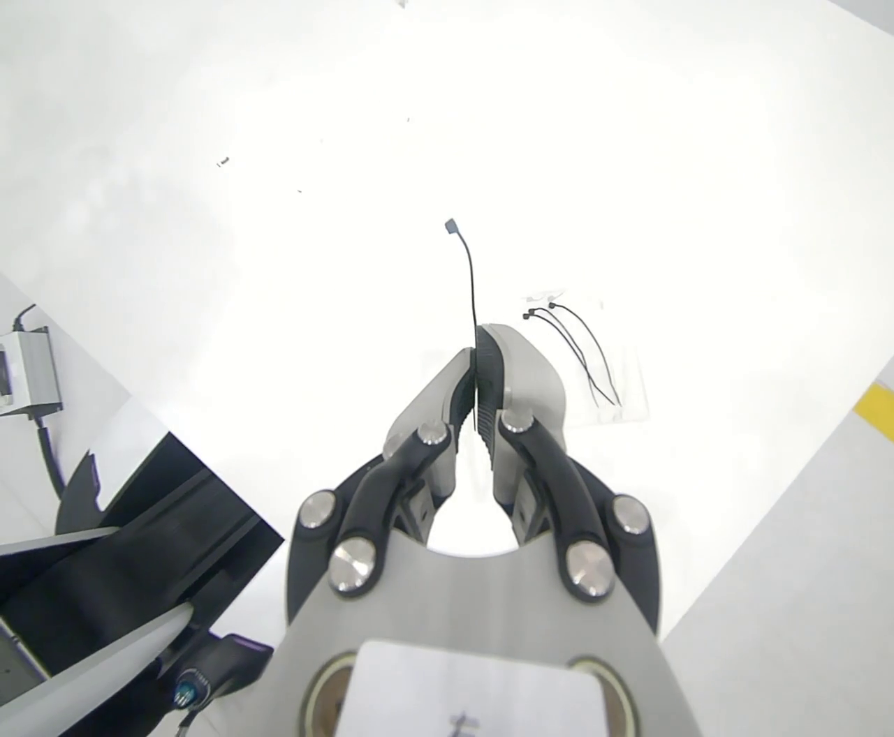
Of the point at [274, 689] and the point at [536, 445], the point at [274, 689] is higher.
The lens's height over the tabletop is 25 cm.
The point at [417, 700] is 20 cm above the tabletop.
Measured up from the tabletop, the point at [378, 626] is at 20 cm.
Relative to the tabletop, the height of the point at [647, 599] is 18 cm.
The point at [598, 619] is 19 cm above the tabletop.
